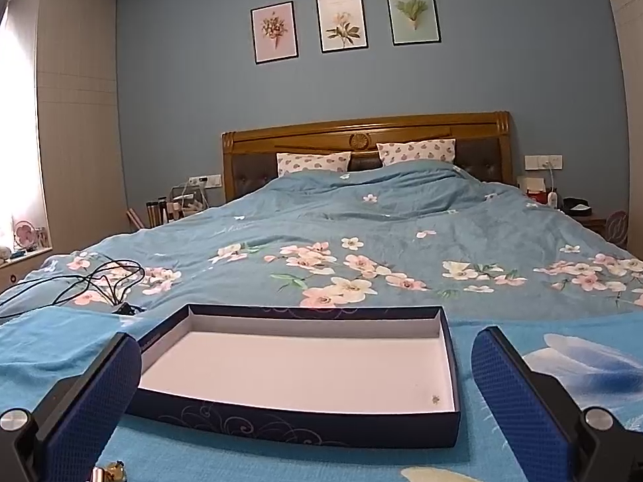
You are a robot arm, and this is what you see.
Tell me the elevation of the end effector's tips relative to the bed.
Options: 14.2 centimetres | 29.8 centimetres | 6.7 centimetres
14.2 centimetres
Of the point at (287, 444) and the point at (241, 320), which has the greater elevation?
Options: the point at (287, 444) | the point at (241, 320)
the point at (241, 320)
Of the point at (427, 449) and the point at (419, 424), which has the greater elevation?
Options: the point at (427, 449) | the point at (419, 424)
the point at (419, 424)
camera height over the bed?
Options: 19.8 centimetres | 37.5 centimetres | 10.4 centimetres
19.8 centimetres
